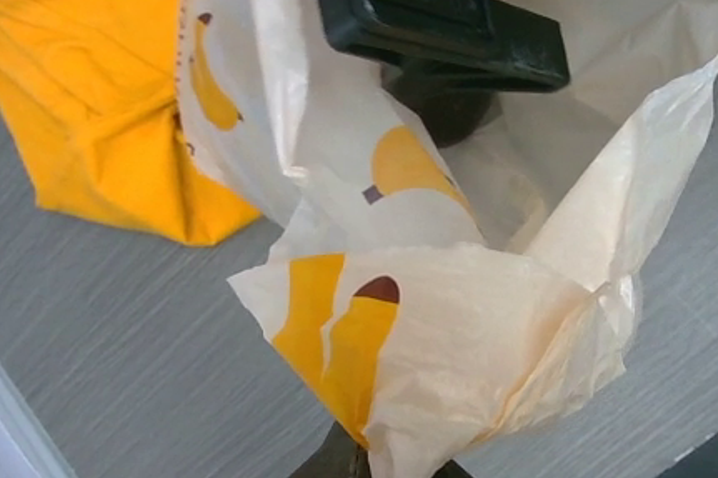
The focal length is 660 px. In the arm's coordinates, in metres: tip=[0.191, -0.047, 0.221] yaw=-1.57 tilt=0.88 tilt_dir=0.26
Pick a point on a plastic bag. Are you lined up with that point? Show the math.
Plastic bag: pixel (438, 340)
Spot straight below the gripper: (504, 344)
Offset right in the picture ≈ 0.022 m (measured in the arm's xy plane; from this camera angle, the point appears left of the landing spot)
Offset up in the picture ≈ 0.017 m
Picture right, in the arm's axes = (cos(yaw), sin(yaw)) = (cos(-1.57), sin(-1.57)) = (0.001, -1.000)
Picture up, in the arm's axes = (-sin(yaw), cos(yaw)) = (1.000, 0.001)
Move = offset right × picture right + offset up × picture up = 0.022 × (0.001, -1.000) + 0.017 × (1.000, 0.001) = (0.017, -0.022) m
New position = tip + move = (0.191, -0.047) + (0.017, -0.022) = (0.208, -0.069) m
Distance to move = √(0.017² + (-0.022)²) = 0.028 m
Lined up (within 0.02 m)? 0.028 ≥ 0.02, so no
